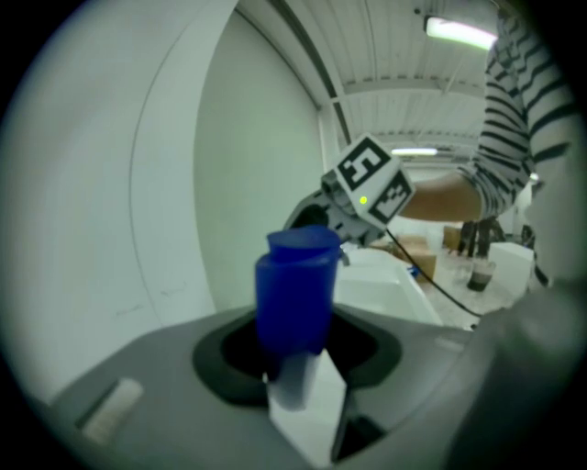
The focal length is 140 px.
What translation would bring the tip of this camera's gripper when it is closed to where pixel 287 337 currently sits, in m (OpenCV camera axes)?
(-0.013, 0.012, -0.034)

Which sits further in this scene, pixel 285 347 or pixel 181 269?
pixel 181 269

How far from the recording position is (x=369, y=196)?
0.12 metres

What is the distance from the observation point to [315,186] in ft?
4.15

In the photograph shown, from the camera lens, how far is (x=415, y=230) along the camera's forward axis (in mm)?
3570

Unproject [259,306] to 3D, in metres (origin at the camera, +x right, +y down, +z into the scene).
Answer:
(-0.022, 0.043, 0.077)

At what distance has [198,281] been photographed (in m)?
0.20

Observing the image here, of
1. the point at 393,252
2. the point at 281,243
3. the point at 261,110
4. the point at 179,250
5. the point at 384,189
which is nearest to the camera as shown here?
the point at 281,243

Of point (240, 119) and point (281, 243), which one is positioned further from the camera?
point (240, 119)

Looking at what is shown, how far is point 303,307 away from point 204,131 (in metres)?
0.52

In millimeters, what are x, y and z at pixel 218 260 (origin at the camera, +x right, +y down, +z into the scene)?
(-233, 78, 385)

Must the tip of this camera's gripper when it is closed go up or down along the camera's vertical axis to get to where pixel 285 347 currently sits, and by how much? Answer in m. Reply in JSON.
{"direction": "down", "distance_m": 0.021}

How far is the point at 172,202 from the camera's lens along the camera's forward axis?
0.535ft

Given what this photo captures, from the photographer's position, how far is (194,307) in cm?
18.7

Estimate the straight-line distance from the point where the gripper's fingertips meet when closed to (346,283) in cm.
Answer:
63.1

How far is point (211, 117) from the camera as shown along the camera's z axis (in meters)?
0.33

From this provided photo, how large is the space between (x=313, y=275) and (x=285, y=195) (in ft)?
2.40

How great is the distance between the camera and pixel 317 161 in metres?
1.36

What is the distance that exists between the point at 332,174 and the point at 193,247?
236 millimetres

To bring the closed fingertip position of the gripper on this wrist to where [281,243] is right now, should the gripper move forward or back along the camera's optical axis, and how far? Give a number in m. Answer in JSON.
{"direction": "back", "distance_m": 0.034}

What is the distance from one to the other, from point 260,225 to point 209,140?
14.08 inches

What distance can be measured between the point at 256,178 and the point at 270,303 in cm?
56.3

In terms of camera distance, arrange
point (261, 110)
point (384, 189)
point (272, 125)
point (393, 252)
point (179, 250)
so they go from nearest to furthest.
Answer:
point (384, 189) < point (179, 250) < point (261, 110) < point (272, 125) < point (393, 252)

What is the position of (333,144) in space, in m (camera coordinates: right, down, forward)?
(0.469, -1.110, 1.490)

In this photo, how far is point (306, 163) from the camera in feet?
3.54

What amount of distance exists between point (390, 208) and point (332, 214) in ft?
0.23

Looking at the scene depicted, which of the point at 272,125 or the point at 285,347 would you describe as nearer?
the point at 285,347
